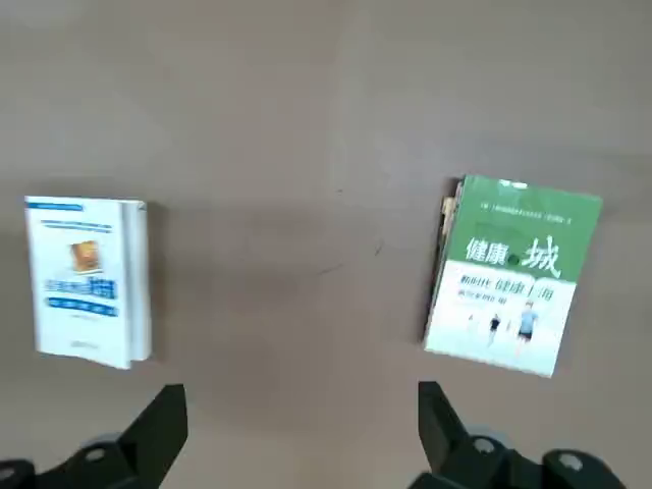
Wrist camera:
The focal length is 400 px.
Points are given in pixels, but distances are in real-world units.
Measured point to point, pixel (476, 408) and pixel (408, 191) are 34.0 cm apart.
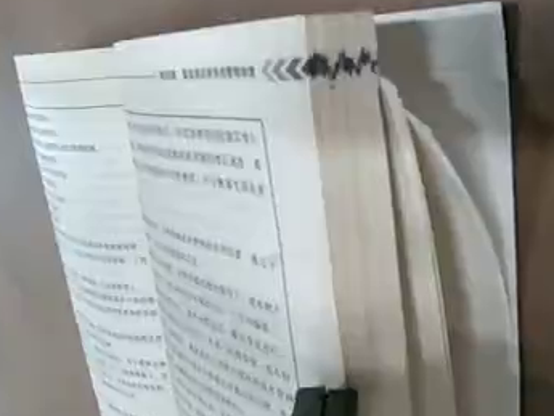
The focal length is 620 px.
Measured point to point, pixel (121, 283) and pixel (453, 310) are 18.1 cm apart.
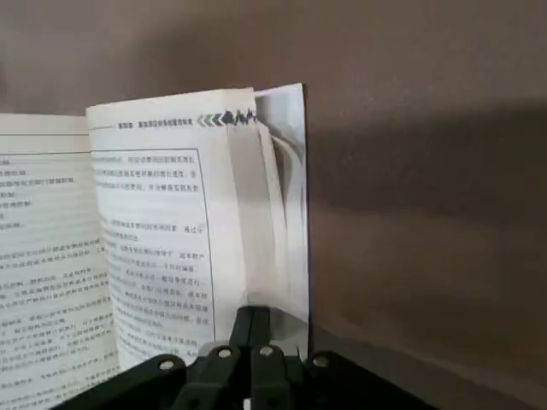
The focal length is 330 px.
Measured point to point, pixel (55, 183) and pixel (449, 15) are 19.5 cm apart.
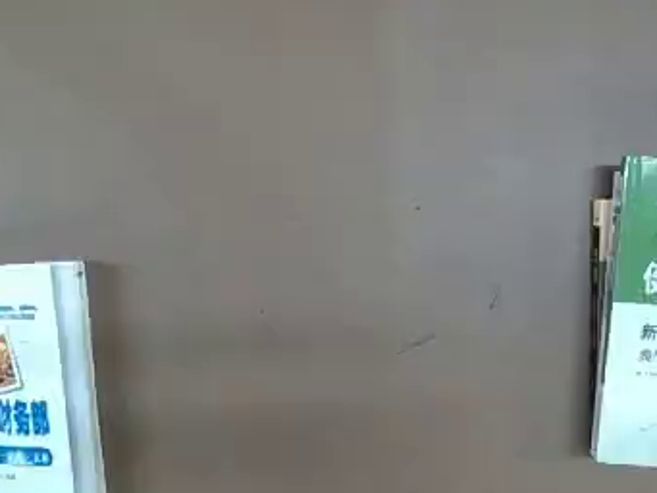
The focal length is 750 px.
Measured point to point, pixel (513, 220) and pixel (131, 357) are 34.1 cm apart.
